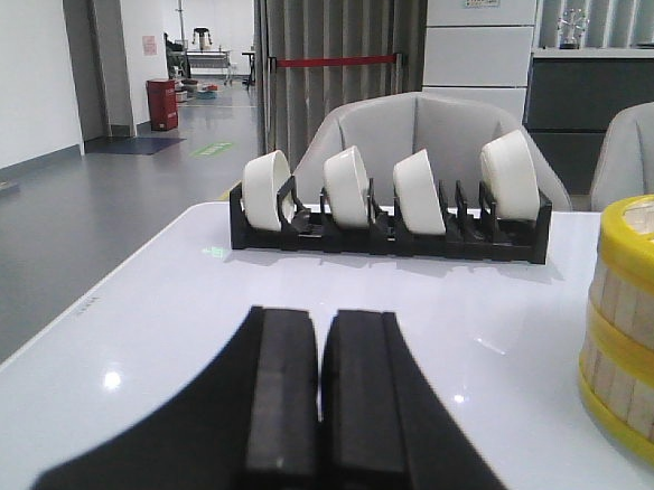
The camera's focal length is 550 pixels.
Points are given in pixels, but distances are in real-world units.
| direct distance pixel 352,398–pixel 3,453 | 38.7 cm |
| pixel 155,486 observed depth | 6.5 cm |
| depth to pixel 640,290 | 35.6 cm |
